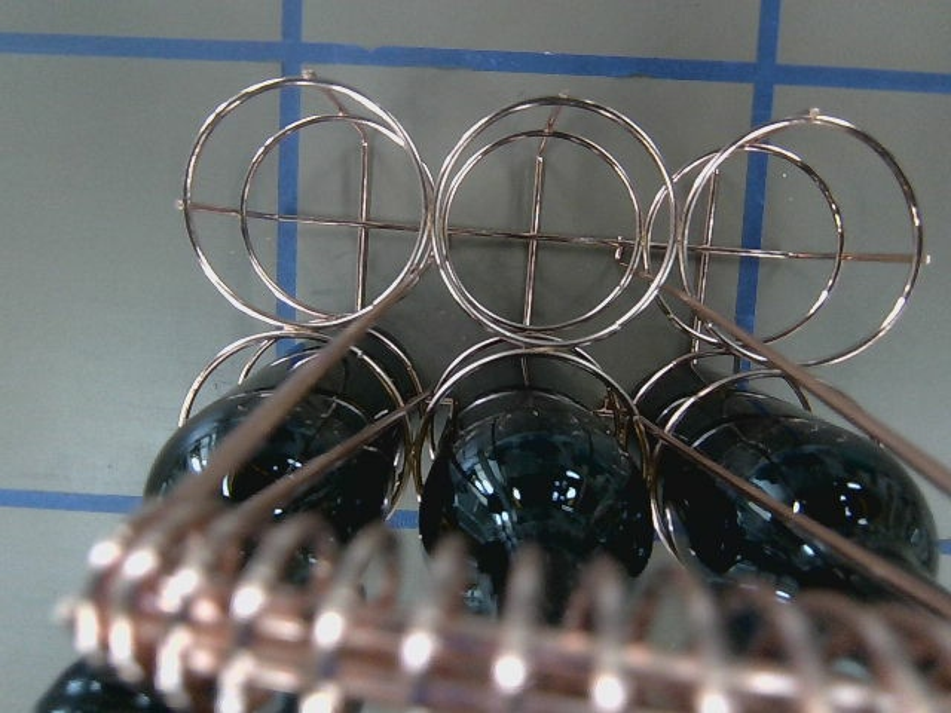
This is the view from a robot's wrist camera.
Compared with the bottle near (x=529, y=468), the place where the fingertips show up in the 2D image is lower.
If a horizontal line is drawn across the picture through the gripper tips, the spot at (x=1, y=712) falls below it.
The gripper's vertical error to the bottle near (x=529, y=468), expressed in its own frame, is 2.5 centimeters up.
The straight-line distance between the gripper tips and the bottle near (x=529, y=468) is 4.0 centimeters.
